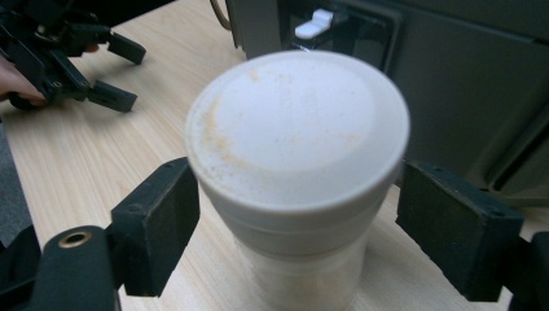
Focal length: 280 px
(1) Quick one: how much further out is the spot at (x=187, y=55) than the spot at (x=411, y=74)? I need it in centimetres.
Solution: 20.7 centimetres.
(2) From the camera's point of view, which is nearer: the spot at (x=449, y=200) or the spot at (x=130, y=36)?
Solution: The spot at (x=449, y=200).
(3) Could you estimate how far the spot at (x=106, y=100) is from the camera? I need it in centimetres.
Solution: 27.6 centimetres.
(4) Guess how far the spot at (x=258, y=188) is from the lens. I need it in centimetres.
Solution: 7.9 centimetres.
